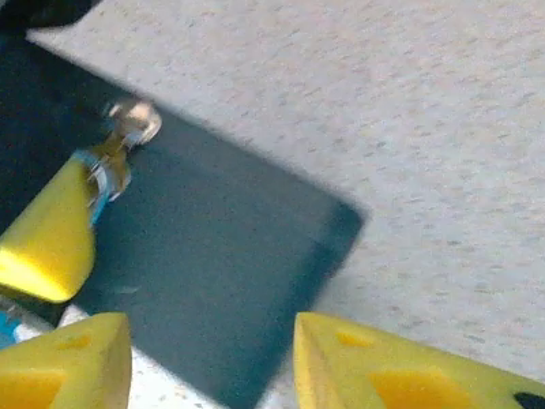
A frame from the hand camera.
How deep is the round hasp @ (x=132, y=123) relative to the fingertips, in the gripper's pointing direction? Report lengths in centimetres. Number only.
10.5
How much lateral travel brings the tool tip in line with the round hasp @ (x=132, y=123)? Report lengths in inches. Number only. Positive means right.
-1.1
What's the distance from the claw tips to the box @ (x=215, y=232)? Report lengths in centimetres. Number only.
7.5
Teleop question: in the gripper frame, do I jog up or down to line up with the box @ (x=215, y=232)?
down
